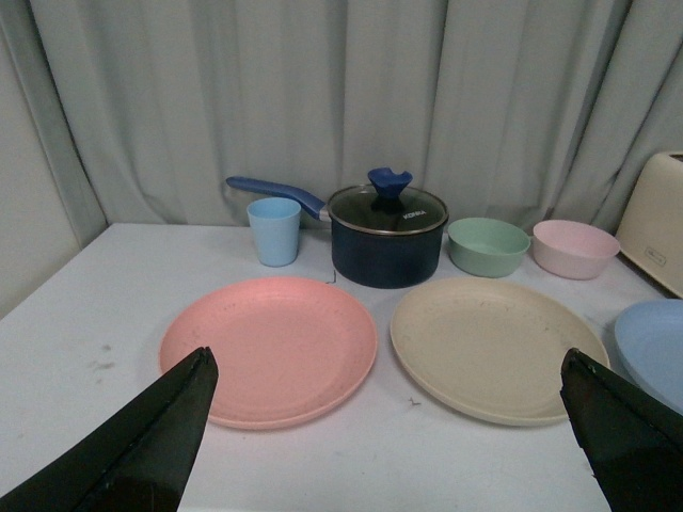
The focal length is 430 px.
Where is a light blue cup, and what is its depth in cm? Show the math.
Position in the image: (273, 216)
Edge pixels: (274, 197), (274, 266)
Span in pixels = 266 - 197 = 69 px
Physical span ≈ 10.2 cm
Depth = focal length × physical span / span in pixels = 430 × 10.2 / 69 = 63.6 cm
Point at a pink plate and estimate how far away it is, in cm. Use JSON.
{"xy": [292, 341], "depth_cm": 48.3}
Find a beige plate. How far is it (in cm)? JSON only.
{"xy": [485, 344], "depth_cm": 47.6}
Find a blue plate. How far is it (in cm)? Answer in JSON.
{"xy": [648, 330], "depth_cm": 50.2}
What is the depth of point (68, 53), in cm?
56.2
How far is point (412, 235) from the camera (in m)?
0.54
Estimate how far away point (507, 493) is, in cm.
33.5
